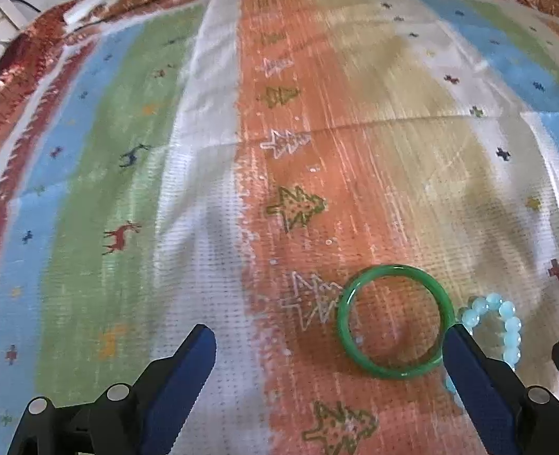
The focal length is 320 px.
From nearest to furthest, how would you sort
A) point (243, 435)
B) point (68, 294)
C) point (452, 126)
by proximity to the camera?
point (243, 435)
point (68, 294)
point (452, 126)

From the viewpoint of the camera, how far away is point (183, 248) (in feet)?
0.718

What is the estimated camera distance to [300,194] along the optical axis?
0.234 meters

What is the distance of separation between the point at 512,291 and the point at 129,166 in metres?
0.329

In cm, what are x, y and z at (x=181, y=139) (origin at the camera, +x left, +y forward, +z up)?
(9.2, 28.1, 8.1)

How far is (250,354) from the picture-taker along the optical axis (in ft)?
0.582

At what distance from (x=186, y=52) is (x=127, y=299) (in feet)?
1.088

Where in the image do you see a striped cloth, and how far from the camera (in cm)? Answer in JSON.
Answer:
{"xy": [198, 173], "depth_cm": 25.5}

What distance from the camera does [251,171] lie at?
250mm

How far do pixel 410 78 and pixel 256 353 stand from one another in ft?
0.989

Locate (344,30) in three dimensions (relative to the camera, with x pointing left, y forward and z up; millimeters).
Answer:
(-76, 362, 263)

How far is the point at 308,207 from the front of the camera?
227mm

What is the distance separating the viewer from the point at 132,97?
0.337m

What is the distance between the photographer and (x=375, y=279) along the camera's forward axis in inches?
7.67

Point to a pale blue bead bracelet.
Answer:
(506, 317)

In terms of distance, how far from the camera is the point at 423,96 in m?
0.277

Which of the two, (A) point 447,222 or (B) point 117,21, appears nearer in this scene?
(A) point 447,222

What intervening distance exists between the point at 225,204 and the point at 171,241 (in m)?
0.048

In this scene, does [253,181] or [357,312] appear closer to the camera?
[357,312]

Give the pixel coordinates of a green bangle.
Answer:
(348, 321)
